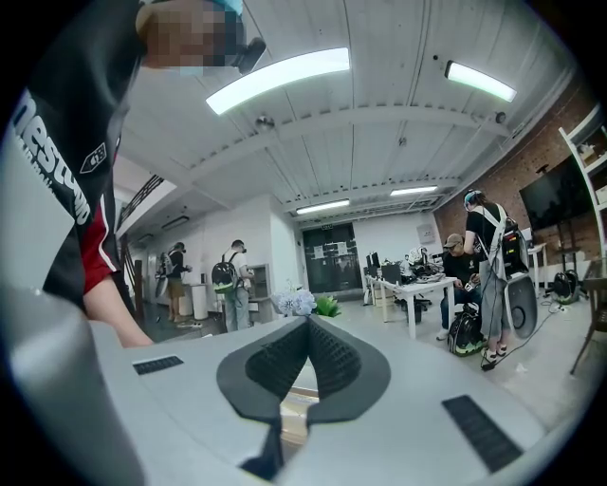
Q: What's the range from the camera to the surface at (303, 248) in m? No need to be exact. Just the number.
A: 5.1
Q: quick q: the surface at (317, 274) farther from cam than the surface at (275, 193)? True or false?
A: True.
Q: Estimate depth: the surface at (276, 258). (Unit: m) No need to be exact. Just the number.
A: 3.0
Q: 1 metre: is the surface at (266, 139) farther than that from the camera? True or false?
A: True.
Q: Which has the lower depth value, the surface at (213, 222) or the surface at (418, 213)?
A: surface at (213, 222)
